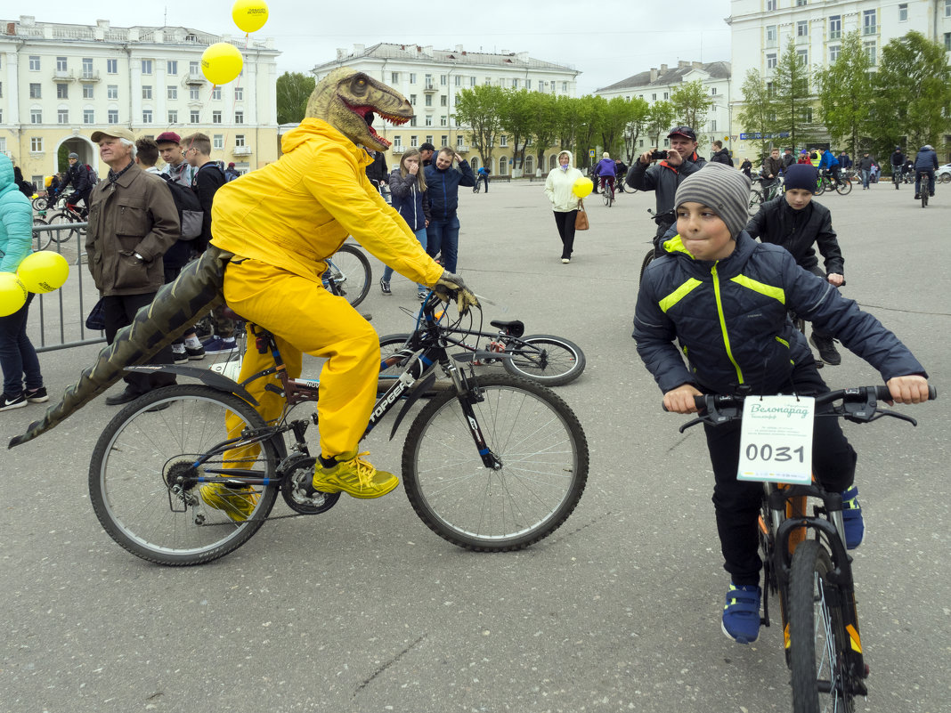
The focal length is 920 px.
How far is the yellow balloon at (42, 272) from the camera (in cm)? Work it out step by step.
Edges: (16, 272), (69, 272)
Physical span ~ 35.9 cm
Span in pixels = 69 - 16 = 53 px
Distance = focal length * physical span / span in pixels = 920 * 35.9 / 53 = 623.2 cm
